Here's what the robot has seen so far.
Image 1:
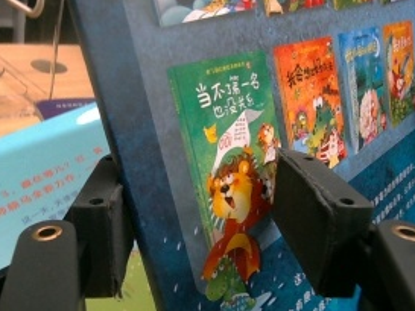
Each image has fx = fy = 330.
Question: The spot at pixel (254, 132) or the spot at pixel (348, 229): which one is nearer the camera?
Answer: That would be the spot at pixel (348, 229).

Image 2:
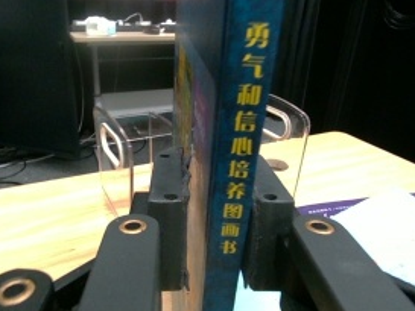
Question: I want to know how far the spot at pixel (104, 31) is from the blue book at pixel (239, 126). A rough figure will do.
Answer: Straight line: 1473 mm.

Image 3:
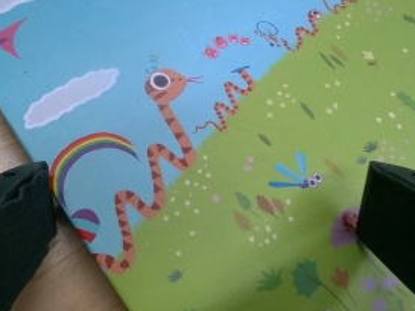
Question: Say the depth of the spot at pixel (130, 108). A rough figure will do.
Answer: Maybe 94 mm.

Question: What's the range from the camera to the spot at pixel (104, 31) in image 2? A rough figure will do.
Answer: Close to 1367 mm.

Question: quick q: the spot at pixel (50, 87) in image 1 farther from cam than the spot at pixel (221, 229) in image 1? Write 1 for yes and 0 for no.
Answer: 1

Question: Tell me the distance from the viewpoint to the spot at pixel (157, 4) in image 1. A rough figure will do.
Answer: Maybe 75 mm.

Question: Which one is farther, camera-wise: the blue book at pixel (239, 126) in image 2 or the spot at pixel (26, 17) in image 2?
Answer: That would be the spot at pixel (26, 17) in image 2.

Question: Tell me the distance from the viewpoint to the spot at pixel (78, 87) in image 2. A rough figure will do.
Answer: Its depth is about 1879 mm.

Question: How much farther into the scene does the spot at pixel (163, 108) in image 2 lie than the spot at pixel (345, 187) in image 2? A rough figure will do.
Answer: Something like 1498 mm.

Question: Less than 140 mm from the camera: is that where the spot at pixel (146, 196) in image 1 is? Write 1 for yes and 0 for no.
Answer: 1

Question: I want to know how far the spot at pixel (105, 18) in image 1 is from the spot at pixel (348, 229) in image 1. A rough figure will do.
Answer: Around 66 mm, point to point.

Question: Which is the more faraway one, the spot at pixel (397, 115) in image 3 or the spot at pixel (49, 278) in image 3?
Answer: The farther one is the spot at pixel (397, 115) in image 3.

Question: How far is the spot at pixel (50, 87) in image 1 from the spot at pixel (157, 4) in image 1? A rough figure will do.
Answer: My estimate is 310 mm.

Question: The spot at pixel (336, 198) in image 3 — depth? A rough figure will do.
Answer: Depth: 98 mm.

